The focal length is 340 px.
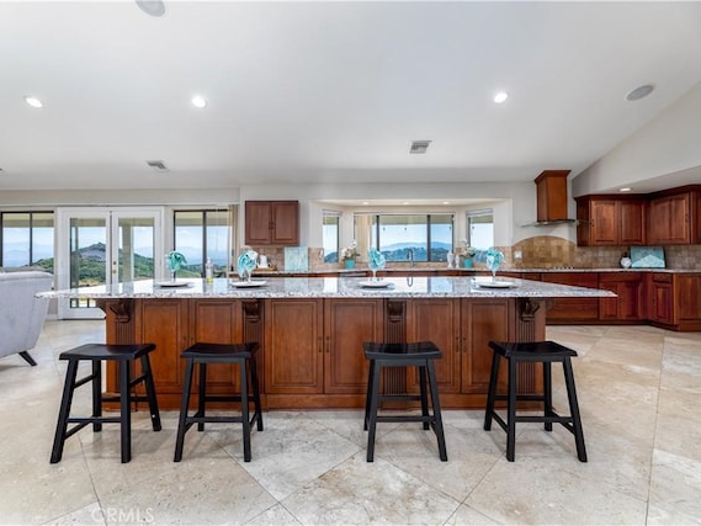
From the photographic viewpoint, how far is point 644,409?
254 cm

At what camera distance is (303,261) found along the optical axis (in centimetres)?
592

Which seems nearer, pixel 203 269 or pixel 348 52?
pixel 348 52

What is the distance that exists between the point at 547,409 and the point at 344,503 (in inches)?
57.0

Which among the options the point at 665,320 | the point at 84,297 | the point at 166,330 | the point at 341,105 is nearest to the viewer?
the point at 84,297

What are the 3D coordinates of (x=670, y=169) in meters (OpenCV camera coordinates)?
(3.98, -1.17, 4.36)

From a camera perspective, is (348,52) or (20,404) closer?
(20,404)

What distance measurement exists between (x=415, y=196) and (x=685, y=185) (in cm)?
376

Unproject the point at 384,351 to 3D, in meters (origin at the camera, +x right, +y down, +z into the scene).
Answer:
(0.20, 0.51, 1.96)

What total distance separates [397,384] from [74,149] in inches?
209

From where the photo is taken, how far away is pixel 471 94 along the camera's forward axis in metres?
3.75

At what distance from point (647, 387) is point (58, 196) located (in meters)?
8.44

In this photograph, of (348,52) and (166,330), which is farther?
(348,52)

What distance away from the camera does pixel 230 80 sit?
3434mm

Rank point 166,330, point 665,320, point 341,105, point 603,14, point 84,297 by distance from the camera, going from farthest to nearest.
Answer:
point 665,320 > point 341,105 > point 603,14 > point 166,330 > point 84,297

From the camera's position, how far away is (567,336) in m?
4.72

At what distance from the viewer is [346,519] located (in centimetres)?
144

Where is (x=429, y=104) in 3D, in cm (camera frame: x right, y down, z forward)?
(89, -181, 387)

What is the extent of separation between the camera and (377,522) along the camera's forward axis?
1430 mm

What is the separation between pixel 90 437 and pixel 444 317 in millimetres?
2435

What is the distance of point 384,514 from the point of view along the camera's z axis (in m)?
1.48

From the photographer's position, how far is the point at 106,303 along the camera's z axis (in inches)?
88.5

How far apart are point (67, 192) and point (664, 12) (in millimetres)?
8220
